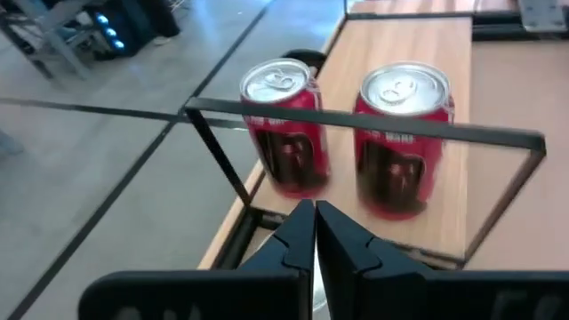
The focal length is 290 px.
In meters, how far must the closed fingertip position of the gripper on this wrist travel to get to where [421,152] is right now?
0.106

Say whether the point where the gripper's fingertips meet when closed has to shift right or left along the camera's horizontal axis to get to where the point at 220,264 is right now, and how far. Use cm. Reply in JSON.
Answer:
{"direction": "left", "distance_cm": 8.0}

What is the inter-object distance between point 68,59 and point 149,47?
748 millimetres

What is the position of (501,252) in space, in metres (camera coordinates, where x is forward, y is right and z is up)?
(0.259, 0.195, -0.082)

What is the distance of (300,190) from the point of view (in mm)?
273

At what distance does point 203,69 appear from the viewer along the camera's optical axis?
2.421 meters

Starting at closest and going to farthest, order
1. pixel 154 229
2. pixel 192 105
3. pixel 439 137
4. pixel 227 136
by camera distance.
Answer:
1. pixel 439 137
2. pixel 192 105
3. pixel 154 229
4. pixel 227 136

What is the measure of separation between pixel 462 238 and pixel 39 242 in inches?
81.03

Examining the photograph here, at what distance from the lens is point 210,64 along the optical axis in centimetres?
245.0

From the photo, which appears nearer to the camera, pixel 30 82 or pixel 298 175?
pixel 298 175

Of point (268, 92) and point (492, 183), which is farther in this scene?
point (492, 183)

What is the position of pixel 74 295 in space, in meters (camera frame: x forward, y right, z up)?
(1.309, -0.981, -0.610)

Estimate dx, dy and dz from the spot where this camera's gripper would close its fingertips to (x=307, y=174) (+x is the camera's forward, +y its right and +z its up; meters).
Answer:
(0.146, 0.007, 0.009)

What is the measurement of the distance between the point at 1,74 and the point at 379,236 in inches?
190.29

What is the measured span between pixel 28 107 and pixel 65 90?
1.159ft

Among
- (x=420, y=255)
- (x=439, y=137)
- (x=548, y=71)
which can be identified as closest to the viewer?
(x=439, y=137)

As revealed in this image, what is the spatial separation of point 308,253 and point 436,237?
0.210 m

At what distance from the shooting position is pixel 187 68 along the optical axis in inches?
98.93

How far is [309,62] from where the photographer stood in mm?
480

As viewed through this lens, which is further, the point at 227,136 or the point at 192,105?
the point at 227,136

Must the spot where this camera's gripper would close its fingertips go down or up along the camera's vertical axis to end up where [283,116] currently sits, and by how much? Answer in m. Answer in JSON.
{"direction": "up", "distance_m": 0.046}

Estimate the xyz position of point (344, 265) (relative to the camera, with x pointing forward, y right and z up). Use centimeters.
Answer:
(6.9, 1.4, -2.4)

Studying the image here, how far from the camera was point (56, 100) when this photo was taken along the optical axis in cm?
269.9

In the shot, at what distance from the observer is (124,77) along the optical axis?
268.2 centimetres

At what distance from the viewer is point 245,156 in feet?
5.207

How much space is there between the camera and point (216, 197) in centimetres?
149.7

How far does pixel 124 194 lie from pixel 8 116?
2014mm
